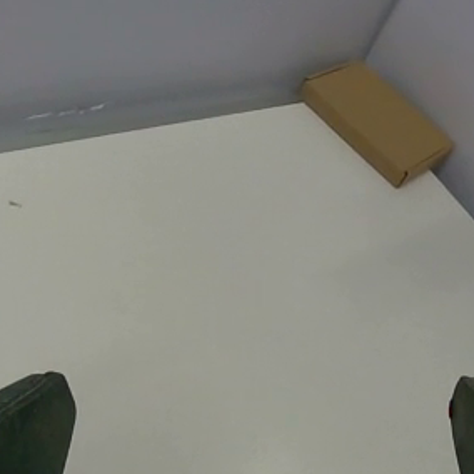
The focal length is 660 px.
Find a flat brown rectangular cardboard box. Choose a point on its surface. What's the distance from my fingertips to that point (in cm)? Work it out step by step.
Where the fingertips would meet: at (259, 384), depth ≈ 15.0 cm
Flat brown rectangular cardboard box: at (378, 121), depth ≈ 91.5 cm
Ahead = object depth - fingertip depth = 91.5 - 15.0 = 76.5 cm
Right of the fingertips ≈ 14.3 cm
Down from the fingertips ≈ -28.6 cm
Total distance = √(ahead² + right² + down²) = √(76.5² + 14.3² + (-28.6)²) = 82.9 cm
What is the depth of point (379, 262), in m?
0.797
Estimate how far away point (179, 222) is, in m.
0.721
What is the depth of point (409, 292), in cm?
78.7
